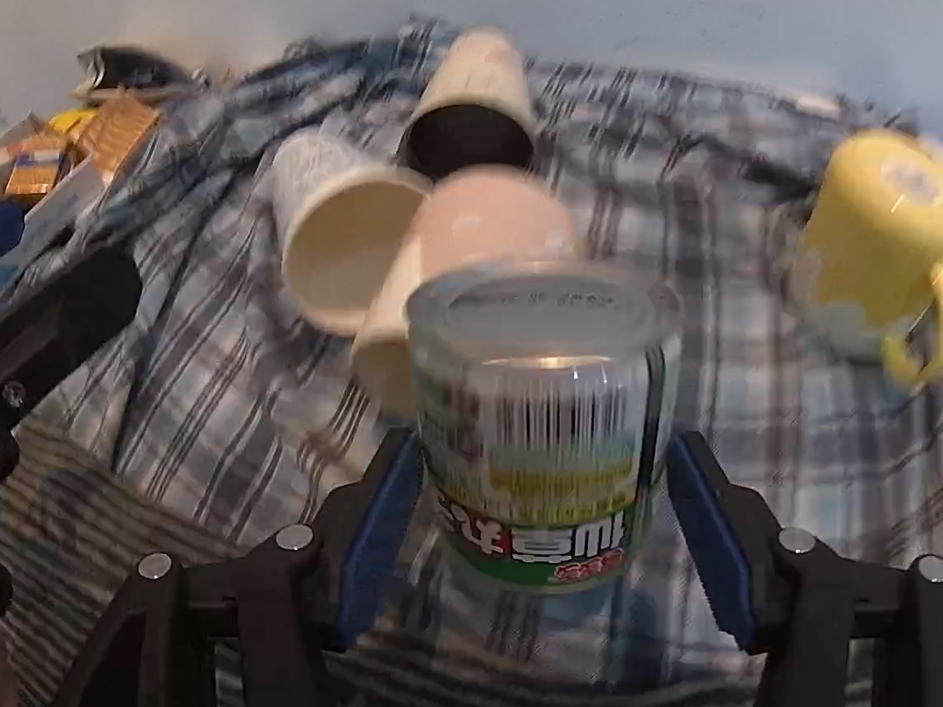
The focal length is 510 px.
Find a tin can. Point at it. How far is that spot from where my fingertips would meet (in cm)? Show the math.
Where the fingertips would meet: pixel (543, 449), depth ≈ 12.9 cm
Tin can: pixel (543, 370), depth ≈ 8.8 cm
Ahead = object depth - fingertip depth = 8.8 - 12.9 = -4.1 cm
Right of the fingertips ≈ 0.0 cm
Down from the fingertips ≈ -2.6 cm
Total distance = √(ahead² + right² + down²) = √((-4.1)² + 0.0² + (-2.6)²) = 4.9 cm
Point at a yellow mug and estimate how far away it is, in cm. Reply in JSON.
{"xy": [890, 229], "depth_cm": 17.5}
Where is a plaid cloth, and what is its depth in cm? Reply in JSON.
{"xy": [233, 414], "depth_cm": 23.2}
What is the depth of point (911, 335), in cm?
22.0
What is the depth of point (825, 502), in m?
0.184
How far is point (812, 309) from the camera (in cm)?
23.3
